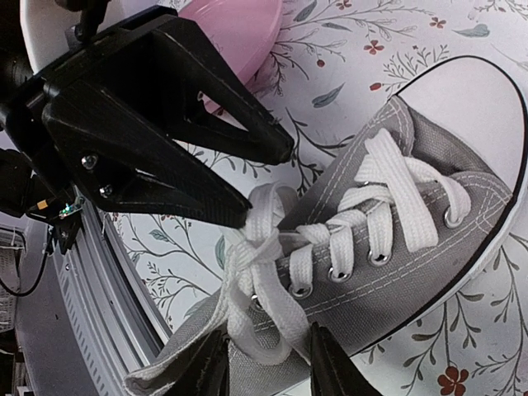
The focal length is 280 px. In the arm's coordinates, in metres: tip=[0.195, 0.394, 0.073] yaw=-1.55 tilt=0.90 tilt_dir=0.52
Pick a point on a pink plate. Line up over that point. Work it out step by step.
Pink plate: at (242, 28)
Spot straight below the gripper: (268, 340)
Offset right in the image ≈ -0.055 m
Offset up in the image ≈ 0.255 m
Image right, in the arm's axes = (cos(yaw), sin(yaw)) = (cos(-1.55), sin(-1.55)) = (0.021, -1.000)
Image up, in the arm's axes = (-sin(yaw), cos(yaw)) = (1.000, 0.021)
Move = offset right × image right + offset up × image up = -0.055 × (0.021, -1.000) + 0.255 × (1.000, 0.021) = (0.254, 0.060) m
New position = tip + move = (0.195, 0.394) + (0.254, 0.060) = (0.449, 0.454) m
Length of the move = √(0.254² + 0.060²) = 0.261 m
Already lined up (within 0.02 m)? 0.261 ≥ 0.02, so no
